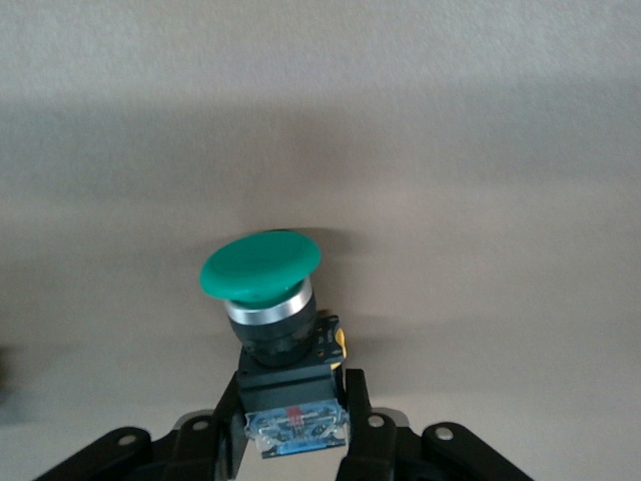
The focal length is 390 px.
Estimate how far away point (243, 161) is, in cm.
13.1
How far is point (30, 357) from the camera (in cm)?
16.2
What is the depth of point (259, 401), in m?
0.129
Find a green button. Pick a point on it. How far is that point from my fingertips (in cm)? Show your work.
Where the fingertips would meet: at (299, 391), depth: about 16.4 cm
Green button: at (254, 271), depth: about 11.7 cm
Ahead = object depth - fingertip depth = 11.7 - 16.4 = -4.7 cm
Right of the fingertips: about -1.0 cm
Down from the fingertips: about -5.4 cm
Straight-line distance = sqrt(ahead^2 + right^2 + down^2) = sqrt((-4.7)^2 + (-1.0)^2 + (-5.4)^2) = 7.2 cm
